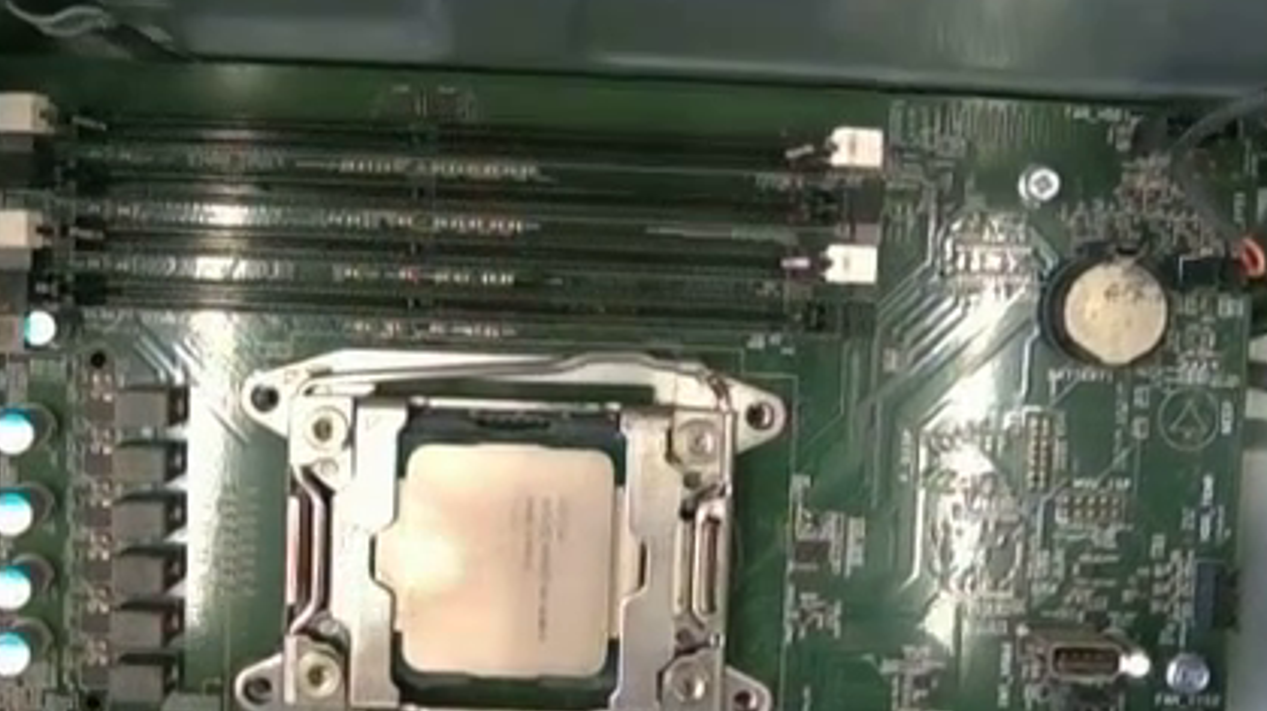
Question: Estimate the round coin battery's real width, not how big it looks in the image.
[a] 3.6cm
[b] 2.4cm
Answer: b

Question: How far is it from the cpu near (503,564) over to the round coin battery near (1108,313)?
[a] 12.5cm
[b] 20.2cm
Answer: a

